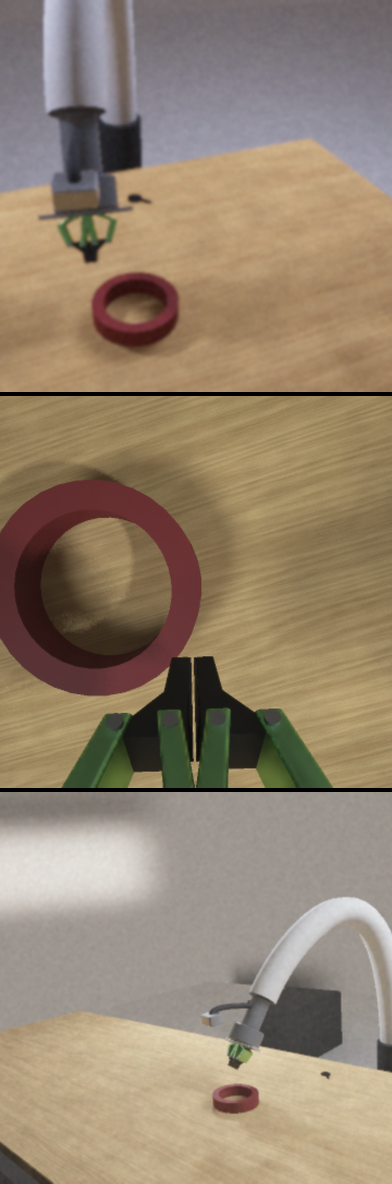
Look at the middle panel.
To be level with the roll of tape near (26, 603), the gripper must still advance 5.5 cm.
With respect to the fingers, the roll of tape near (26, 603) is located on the left.
